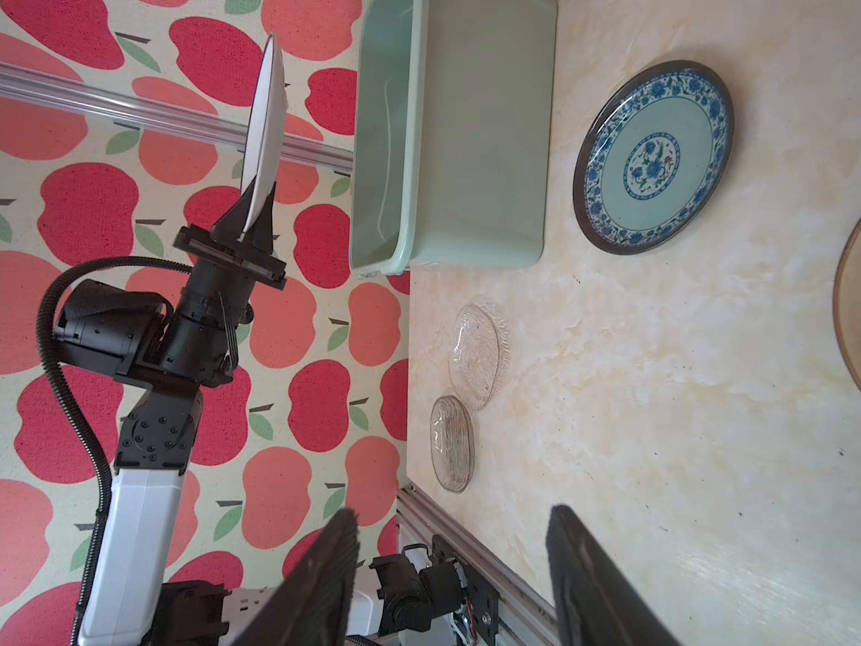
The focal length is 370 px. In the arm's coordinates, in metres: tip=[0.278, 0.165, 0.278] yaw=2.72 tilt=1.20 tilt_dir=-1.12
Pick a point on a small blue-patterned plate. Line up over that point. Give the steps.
Small blue-patterned plate: at (656, 147)
Going straight down, the gripper lands at: (852, 445)
Error right in the image ≈ -0.089 m
Error up in the image ≈ 0.228 m
Image right, in the arm's axes = (cos(yaw), sin(yaw)) = (cos(2.72), sin(2.72)) = (-0.912, 0.409)
Image up, in the arm's axes = (-sin(yaw), cos(yaw)) = (-0.409, -0.912)
Move = error right · image right + error up · image up = -0.089 · (-0.912, 0.409) + 0.228 · (-0.409, -0.912) = (-0.012, -0.244) m
New position = tip + move = (0.278, 0.165) + (-0.012, -0.244) = (0.266, -0.079) m
Distance to move = √((-0.012)² + (-0.244)²) = 0.244 m
Lined up to begin with (within 0.02 m)? 0.244 ≥ 0.02, so no
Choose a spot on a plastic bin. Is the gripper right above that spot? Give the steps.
Plastic bin: at (458, 60)
Going straight down, the gripper lands at: (852, 445)
Error right in the image ≈ -0.196 m
Error up in the image ≈ 0.339 m
Image right, in the arm's axes = (cos(yaw), sin(yaw)) = (cos(2.72), sin(2.72)) = (-0.912, 0.409)
Image up, in the arm's axes = (-sin(yaw), cos(yaw)) = (-0.409, -0.912)
Move = error right · image right + error up · image up = -0.196 · (-0.912, 0.409) + 0.339 · (-0.409, -0.912) = (0.040, -0.389) m
New position = tip + move = (0.278, 0.165) + (0.040, -0.389) = (0.318, -0.224) m
Distance to move = √(0.040² + (-0.389)²) = 0.391 m
Lined up (within 0.02 m)? 0.391 ≥ 0.02, so no
